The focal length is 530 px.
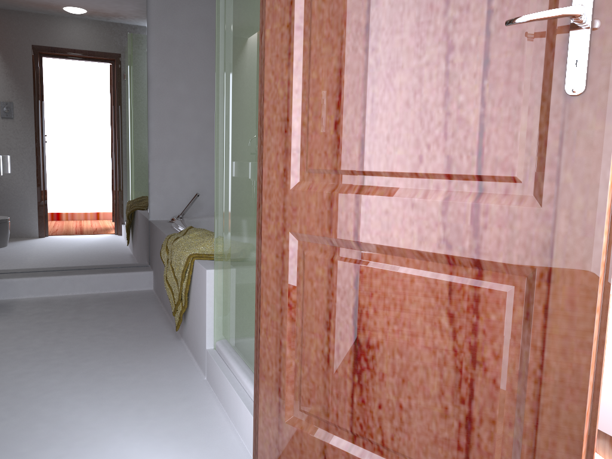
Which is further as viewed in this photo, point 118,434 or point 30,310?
point 30,310

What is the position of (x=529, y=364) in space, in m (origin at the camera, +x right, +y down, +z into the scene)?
(0.34, 0.20, 0.81)

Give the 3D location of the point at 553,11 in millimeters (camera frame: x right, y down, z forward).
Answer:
(326, -288, 699)

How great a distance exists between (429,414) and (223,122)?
142cm

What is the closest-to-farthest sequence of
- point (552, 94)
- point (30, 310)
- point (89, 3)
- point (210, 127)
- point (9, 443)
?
point (552, 94), point (9, 443), point (30, 310), point (89, 3), point (210, 127)

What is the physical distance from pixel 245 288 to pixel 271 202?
0.73 metres

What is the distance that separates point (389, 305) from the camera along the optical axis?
0.97 metres

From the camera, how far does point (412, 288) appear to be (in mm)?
937

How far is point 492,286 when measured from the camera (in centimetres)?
84

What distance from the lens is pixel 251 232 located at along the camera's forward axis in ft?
5.72

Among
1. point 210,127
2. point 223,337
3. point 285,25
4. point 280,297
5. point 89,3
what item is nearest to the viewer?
point 285,25

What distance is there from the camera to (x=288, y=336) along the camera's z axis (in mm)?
1148

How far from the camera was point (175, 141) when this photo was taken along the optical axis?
12.2 feet

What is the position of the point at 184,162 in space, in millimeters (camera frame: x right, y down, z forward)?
(-861, -476, 3750)

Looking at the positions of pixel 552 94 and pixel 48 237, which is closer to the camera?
pixel 552 94

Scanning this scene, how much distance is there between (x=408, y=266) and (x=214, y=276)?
1.27m

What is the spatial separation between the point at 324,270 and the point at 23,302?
2.77 meters

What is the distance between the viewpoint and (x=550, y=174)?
766 millimetres

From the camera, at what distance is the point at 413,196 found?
0.92 m

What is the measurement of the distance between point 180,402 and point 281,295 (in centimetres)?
101

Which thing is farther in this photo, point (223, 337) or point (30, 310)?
point (30, 310)

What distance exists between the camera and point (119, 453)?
1592 millimetres

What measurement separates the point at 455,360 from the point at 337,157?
1.40 ft
